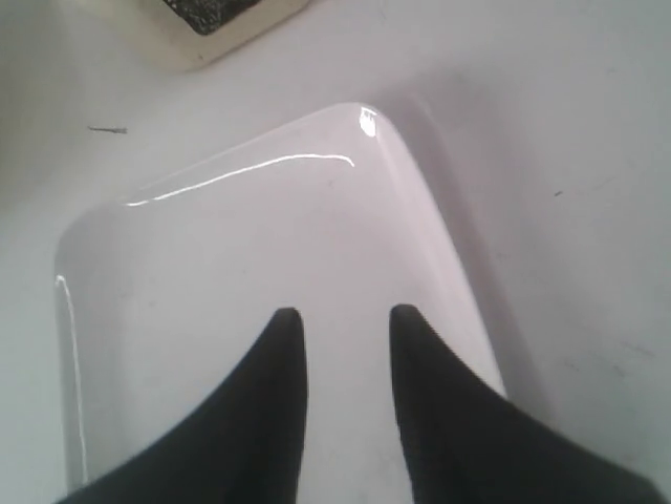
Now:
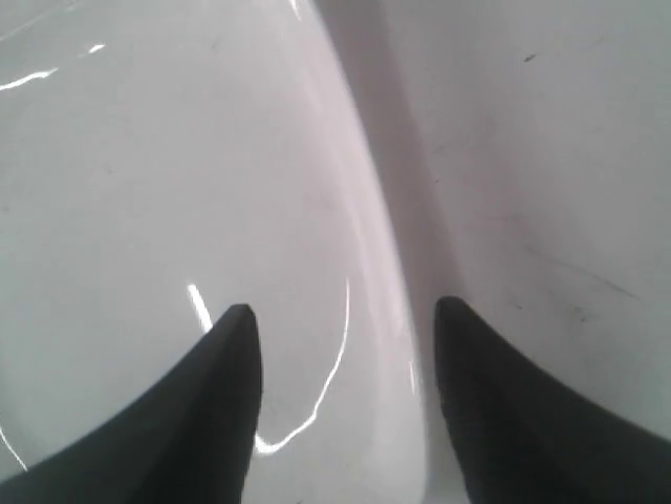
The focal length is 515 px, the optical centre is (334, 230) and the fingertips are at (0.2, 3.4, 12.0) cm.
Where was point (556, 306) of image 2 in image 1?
[600, 366]
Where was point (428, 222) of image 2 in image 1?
[498, 308]
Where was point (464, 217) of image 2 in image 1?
[525, 304]
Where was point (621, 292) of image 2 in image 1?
[648, 355]
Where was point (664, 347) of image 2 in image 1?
out of view
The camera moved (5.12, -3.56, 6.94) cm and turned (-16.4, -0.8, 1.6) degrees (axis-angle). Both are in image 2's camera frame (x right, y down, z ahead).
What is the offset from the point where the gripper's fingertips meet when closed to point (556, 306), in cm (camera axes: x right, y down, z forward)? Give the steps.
Same point in image 1: (600, 366)
Lens distortion: small
With the camera's turn undone = (600, 366) rotated by (16.4, 0.8, -1.6) degrees = (602, 209)
Disparity in y = 209 - 306 = -97 px
Pixels from centre = 209 - 230 = -21 px
Depth = (focal length * move down - pixels from centre * move ahead) / disparity = (515 * (-3.56) - (-21) * 6.94) / (-97) = (-1833.4 - (-145.74)) / (-97) = -1687.66 / (-97) = 17.4 cm
Right of the camera = (x - centre x) * depth / focal length = (556 - 334) * 17.4 / 515 = 7.5 cm
Down from the camera = (y - centre y) * depth / focal length = (306 - 230) * 17.4 / 515 = 2.6 cm
From the fingertips = (right, down, depth) - fingertips = (7.5, 2.6, 17.4) - (0.2, 3.4, 12.0) = (7.3, -0.8, 5.4) cm
Between the fingers? no
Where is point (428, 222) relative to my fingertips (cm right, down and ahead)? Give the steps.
Same point in image 1: (498, 308)
Lens distortion: small
With the camera's turn undone = (498, 308) rotated by (16.4, 0.8, -1.6) degrees = (506, 155)
Disparity in x = 506 - 428 = 78 px
Pixels from centre = 506 - 334 = 172 px
Depth = (focal length * move right - pixels from centre * move ahead) / disparity = (515 * 5.12 - 172 * 6.94) / 78 = (2636.8 - 1193.68) / 78 = 1443.12 / 78 = 18.5 cm
Right of the camera = (x - centre x) * depth / focal length = (428 - 334) * 18.5 / 515 = 3.4 cm
Down from the camera = (y - centre y) * depth / focal length = (222 - 230) * 18.5 / 515 = -0.3 cm
From the fingertips = (right, down, depth) - fingertips = (3.4, -0.3, 18.5) - (0.2, 3.4, 12.0) = (3.2, -3.7, 6.5) cm
Between the fingers? no
